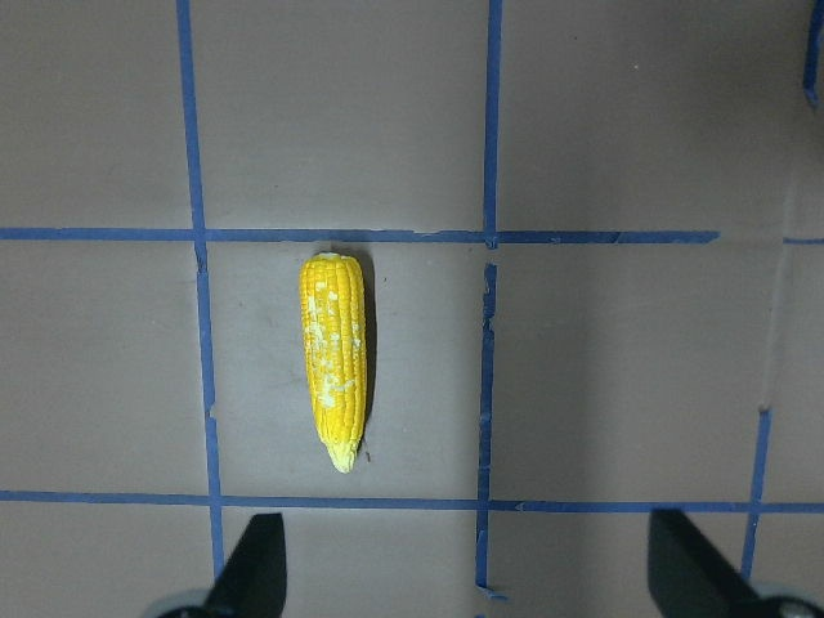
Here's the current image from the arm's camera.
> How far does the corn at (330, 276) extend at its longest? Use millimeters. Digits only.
188
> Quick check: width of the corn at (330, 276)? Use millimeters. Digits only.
47
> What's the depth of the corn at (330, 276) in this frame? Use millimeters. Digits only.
458
